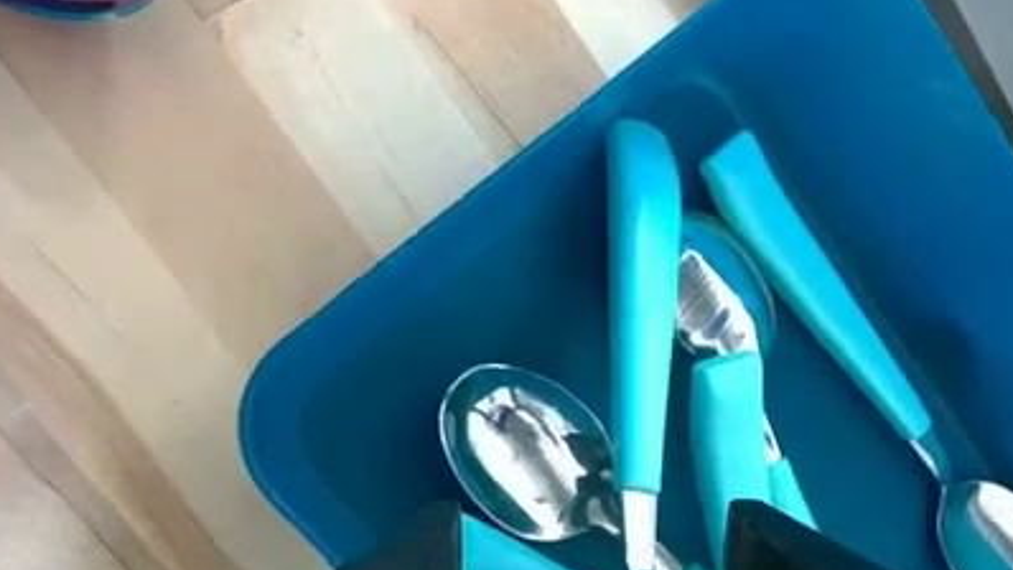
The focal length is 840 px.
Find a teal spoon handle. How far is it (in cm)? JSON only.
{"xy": [757, 209], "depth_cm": 23.5}
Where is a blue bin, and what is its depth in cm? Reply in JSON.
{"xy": [808, 62], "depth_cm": 22.8}
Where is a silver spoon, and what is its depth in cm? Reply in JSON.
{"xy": [520, 433], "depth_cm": 20.3}
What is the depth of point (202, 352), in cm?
20.4
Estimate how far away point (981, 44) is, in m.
1.46
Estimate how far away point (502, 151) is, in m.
0.23
